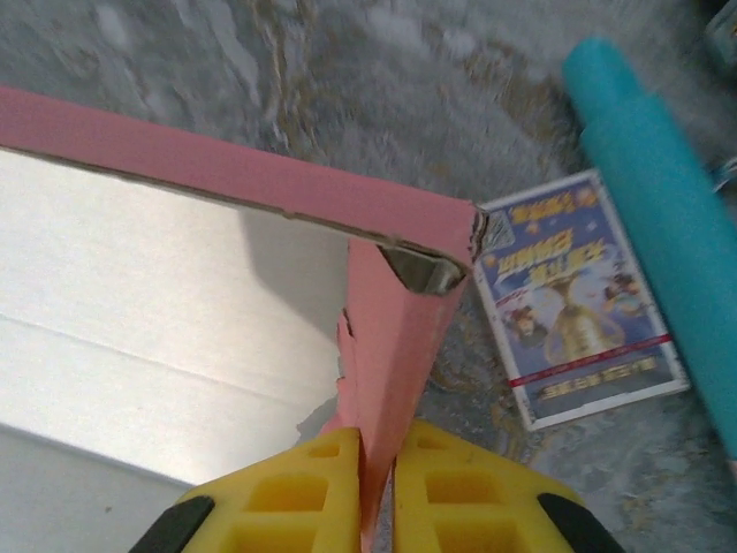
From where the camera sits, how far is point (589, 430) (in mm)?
179

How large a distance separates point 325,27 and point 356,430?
209 millimetres

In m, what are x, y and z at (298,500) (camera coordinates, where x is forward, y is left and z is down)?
(0.072, 0.012, 0.036)

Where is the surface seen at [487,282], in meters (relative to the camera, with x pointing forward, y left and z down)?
(0.175, -0.046, 0.002)

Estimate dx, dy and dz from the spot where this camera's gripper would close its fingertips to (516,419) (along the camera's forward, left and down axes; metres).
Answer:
(0.090, -0.059, 0.023)

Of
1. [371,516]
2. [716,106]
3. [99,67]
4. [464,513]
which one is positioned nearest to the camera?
[464,513]

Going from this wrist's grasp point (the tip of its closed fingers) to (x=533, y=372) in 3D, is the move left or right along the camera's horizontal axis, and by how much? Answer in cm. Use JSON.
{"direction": "right", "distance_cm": 6.0}

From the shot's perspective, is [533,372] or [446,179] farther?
[446,179]

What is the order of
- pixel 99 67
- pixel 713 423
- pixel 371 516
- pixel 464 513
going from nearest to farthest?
pixel 464 513, pixel 371 516, pixel 713 423, pixel 99 67

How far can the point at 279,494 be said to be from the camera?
7.2cm

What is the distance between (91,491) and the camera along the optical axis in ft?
0.599

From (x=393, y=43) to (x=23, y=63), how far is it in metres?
0.206

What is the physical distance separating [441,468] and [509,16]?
217 millimetres

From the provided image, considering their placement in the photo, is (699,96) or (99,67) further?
(99,67)

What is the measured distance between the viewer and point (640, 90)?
17.6cm

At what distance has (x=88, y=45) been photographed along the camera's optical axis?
24.4 cm

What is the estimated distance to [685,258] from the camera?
158mm

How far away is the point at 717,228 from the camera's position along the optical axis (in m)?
0.156

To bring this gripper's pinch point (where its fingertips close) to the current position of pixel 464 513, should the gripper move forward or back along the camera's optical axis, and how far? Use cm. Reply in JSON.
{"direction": "back", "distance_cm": 3.4}

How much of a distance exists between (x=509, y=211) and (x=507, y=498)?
134mm

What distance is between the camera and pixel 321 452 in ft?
0.261

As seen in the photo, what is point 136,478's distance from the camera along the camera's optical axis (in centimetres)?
18.4

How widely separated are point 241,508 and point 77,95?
260mm

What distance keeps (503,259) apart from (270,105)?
137mm

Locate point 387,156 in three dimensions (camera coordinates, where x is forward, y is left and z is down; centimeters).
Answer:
(21.0, -0.8, -5.6)

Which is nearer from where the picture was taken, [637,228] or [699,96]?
[637,228]

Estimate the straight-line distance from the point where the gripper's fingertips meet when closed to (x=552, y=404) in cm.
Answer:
9.8
